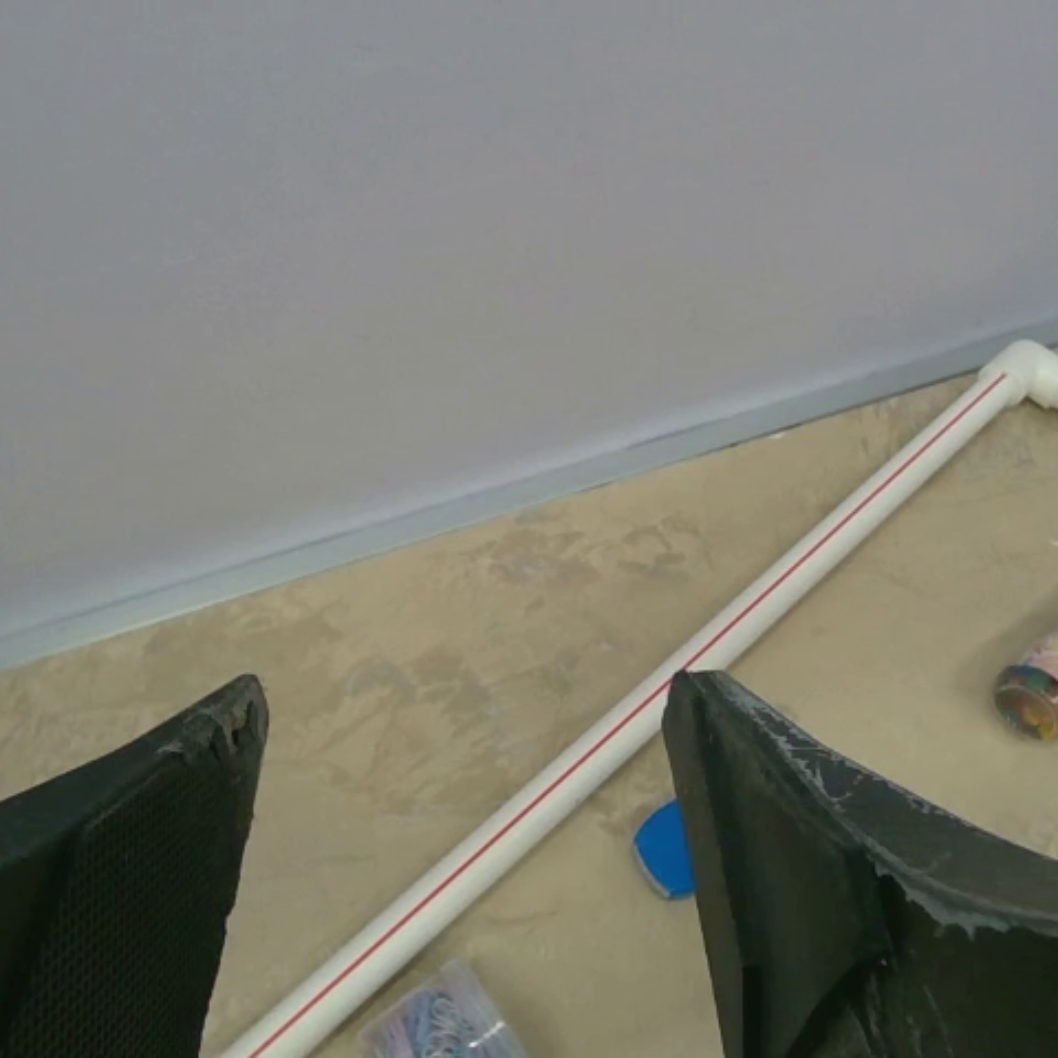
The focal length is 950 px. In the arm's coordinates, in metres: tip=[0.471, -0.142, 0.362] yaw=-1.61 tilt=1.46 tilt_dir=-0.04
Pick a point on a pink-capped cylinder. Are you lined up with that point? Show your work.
Pink-capped cylinder: pixel (1048, 688)
Spot straight below the gripper: (524, 1046)
Error right in the image ≈ 0.272 m
Error up in the image ≈ 0.159 m
Image right, in the arm's axes = (cos(yaw), sin(yaw)) = (cos(-1.61), sin(-1.61)) = (-0.039, -0.999)
Image up, in the arm's axes = (-sin(yaw), cos(yaw)) = (0.999, -0.039)
Move = error right · image right + error up · image up = 0.272 · (-0.039, -0.999) + 0.159 · (0.999, -0.039) = (0.148, -0.278) m
Goal = tip + move = (0.471, -0.142) + (0.148, -0.278) = (0.619, -0.420) m
Length of the move = √(0.148² + (-0.278)²) = 0.315 m
Lined up (within 0.02 m)? 0.315 ≥ 0.02, so no
